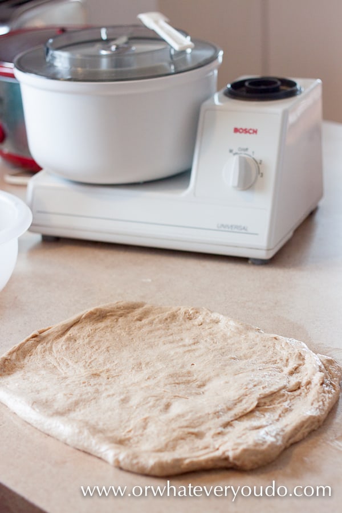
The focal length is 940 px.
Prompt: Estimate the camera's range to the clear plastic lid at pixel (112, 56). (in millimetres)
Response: 1158

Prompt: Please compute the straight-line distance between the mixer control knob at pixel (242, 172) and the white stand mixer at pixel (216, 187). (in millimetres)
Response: 42

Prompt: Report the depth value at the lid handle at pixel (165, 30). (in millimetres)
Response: 1190

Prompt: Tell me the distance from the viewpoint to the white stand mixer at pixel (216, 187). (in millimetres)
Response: 1164

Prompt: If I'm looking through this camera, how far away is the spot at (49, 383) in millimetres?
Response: 937

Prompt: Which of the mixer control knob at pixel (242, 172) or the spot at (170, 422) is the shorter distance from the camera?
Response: spot at (170, 422)

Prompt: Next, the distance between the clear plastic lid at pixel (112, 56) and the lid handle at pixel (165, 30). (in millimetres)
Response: 83

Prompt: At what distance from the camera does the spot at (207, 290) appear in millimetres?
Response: 1123

